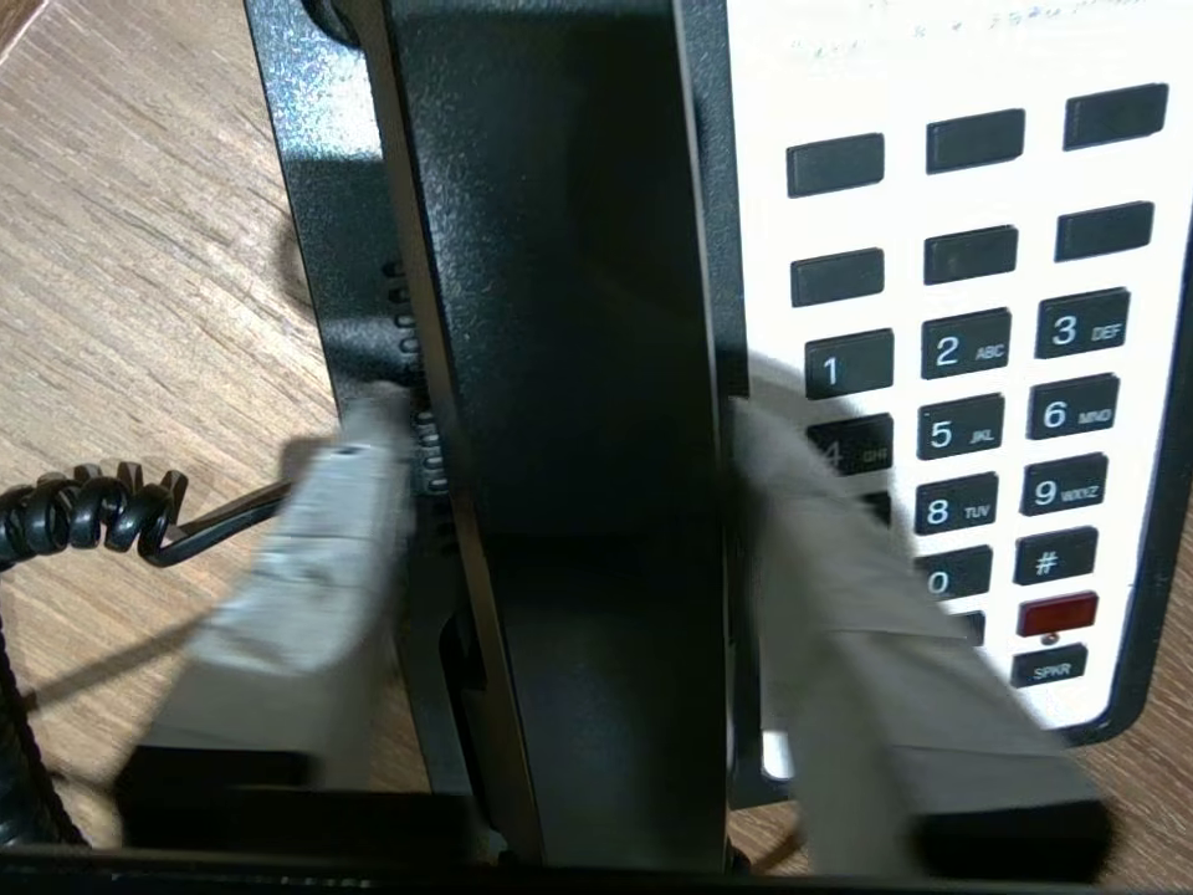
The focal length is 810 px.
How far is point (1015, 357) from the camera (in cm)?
14.3
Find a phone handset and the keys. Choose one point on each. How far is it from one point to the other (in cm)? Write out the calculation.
Phone handset: pixel (564, 374), depth ≈ 11.1 cm
Keys: pixel (962, 428), depth ≈ 14.7 cm
Difference in the image plane ≈ 7.5 cm
Depth difference = 14.7 - 11.1 = 3.6 cm
Distance = √(difference in the image plane² + depth difference²) = √(7.5² + 3.6²) = 8.3 cm
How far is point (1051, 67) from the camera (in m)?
0.13
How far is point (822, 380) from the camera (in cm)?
14.1
